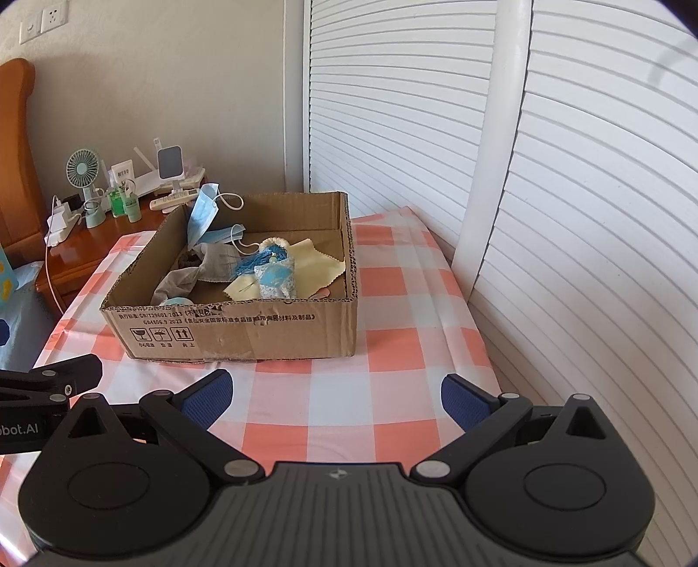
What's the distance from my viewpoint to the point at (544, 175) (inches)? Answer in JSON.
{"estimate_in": 10.7}
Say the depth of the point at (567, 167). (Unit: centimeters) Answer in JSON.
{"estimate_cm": 24.1}
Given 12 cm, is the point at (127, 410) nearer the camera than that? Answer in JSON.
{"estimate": true}
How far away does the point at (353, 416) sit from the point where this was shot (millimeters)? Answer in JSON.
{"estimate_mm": 267}
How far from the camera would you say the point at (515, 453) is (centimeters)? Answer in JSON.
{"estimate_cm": 6.1}
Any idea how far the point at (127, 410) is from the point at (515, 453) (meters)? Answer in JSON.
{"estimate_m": 0.109}
